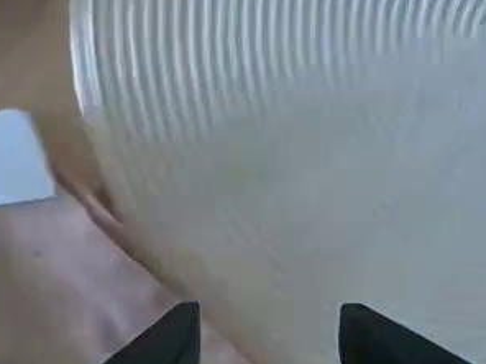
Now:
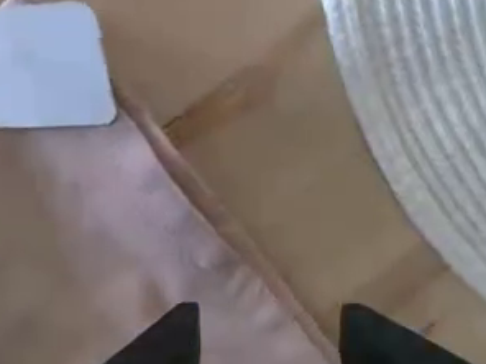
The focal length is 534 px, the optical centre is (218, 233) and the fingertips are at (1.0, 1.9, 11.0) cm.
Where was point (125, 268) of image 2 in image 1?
[82, 311]
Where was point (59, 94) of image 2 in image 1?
[6, 179]
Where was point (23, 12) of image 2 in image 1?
out of view
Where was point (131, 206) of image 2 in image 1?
[79, 261]
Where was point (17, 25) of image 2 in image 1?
out of view
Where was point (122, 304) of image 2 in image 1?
[84, 341]
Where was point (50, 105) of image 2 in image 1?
[0, 188]
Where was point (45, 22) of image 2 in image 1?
out of view
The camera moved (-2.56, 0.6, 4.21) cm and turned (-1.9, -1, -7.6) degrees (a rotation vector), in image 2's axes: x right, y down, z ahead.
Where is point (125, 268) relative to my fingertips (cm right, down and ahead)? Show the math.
In image 1: (82, 311)
Lens distortion: small
With the camera's turn undone = (82, 311) rotated by (1.9, 1, 7.6) degrees = (84, 275)
Parallax in x = 84 - 125 = -41 px
Pixels from centre = 84 - 218 = -134 px
Depth = (focal length × move right - pixels from centre × move ahead) / parallax = (534 × (-2.56) - (-134) × 4.21) / (-41) = (-1367.04 - (-564.14)) / (-41) = -802.9 / (-41) = 19.6 cm
Right of the camera = (x - centre x) × depth / focal length = (125 - 218) × 19.6 / 534 = -3.4 cm
Down from the camera = (y - centre y) × depth / focal length = (268 - 233) × 19.6 / 534 = 1.3 cm
Offset = (right, down, depth) - fingertips = (-3.4, 1.3, 19.6) - (1.0, 1.9, 11.0) = (-4.4, -0.6, 8.6) cm
Between the fingers? no
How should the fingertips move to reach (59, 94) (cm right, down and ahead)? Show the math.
In image 1: (6, 179)
Lens distortion: small
With the camera's turn undone = (6, 179) rotated by (1.9, 1, 7.6) degrees = (26, 135)
Parallax in y = 135 - 94 = 41 px
Pixels from centre = 135 - 233 = -98 px
Depth = (focal length × move down - pixels from centre × move ahead) / parallax = (534 × 0.6 - (-98) × 4.21) / 41 = (320.4 - (-412.58)) / 41 = 732.98 / 41 = 17.9 cm
Right of the camera = (x - centre x) × depth / focal length = (59 - 218) × 17.9 / 534 = -5.3 cm
Down from the camera = (y - centre y) × depth / focal length = (94 - 233) × 17.9 / 534 = -4.7 cm
Offset = (right, down, depth) - fingertips = (-5.3, -4.7, 17.9) - (1.0, 1.9, 11.0) = (-6.3, -6.6, 6.9) cm
Between the fingers? no
